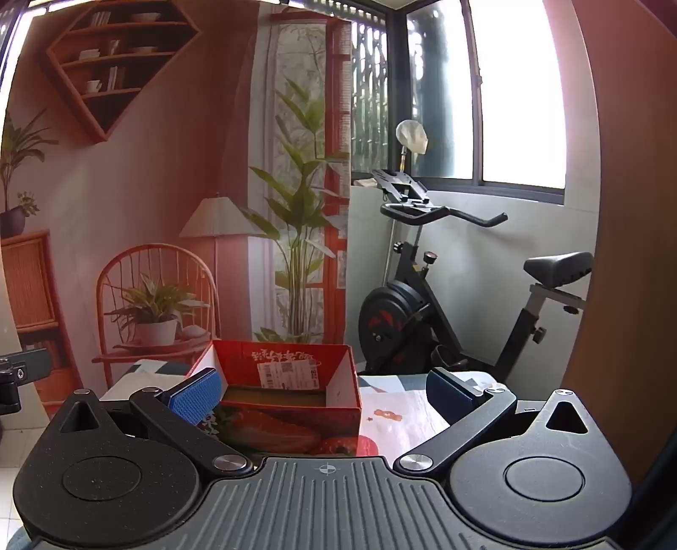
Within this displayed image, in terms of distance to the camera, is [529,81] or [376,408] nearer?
[376,408]

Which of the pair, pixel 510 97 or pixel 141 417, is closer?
pixel 141 417

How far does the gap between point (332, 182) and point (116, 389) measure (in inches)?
37.78

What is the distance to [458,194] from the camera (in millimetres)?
1311

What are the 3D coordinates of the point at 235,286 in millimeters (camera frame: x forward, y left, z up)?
(1031, 294, 32)

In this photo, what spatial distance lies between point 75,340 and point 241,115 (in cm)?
90.7

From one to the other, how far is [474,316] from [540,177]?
2.341 ft

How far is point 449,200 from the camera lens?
53.66 inches

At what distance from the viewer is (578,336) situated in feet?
1.492

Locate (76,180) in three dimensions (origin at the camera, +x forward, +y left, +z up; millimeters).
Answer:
(674, 730, 339)

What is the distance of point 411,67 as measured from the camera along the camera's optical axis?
1524mm

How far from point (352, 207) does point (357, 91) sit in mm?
800

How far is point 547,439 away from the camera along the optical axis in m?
0.055

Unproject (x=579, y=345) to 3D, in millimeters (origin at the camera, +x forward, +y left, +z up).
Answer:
(454, -490, -94)

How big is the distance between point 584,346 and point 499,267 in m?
0.793

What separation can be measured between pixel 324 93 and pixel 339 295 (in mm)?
777

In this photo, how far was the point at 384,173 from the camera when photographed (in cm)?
127.8

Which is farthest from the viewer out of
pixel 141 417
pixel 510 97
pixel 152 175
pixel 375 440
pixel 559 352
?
pixel 510 97

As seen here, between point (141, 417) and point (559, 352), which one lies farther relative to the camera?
point (559, 352)

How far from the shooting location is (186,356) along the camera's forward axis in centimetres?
100.3

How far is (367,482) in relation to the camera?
0.171ft

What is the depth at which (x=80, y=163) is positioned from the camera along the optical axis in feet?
2.178

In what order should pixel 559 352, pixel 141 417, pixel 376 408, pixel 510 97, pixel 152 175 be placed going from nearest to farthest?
pixel 141 417, pixel 376 408, pixel 152 175, pixel 559 352, pixel 510 97
